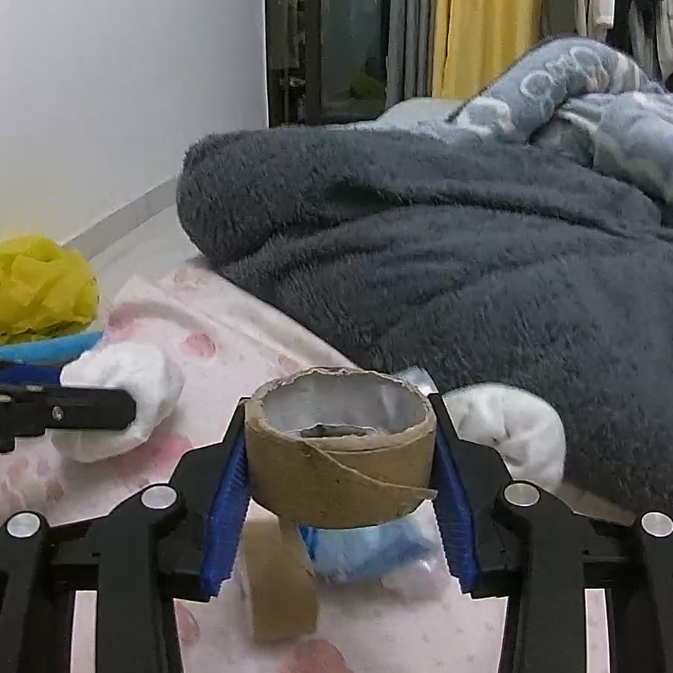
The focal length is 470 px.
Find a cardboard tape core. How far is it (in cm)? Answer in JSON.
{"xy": [338, 443], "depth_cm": 9.1}
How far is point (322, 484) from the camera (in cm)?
9.0
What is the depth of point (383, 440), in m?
0.093
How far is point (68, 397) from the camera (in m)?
0.161
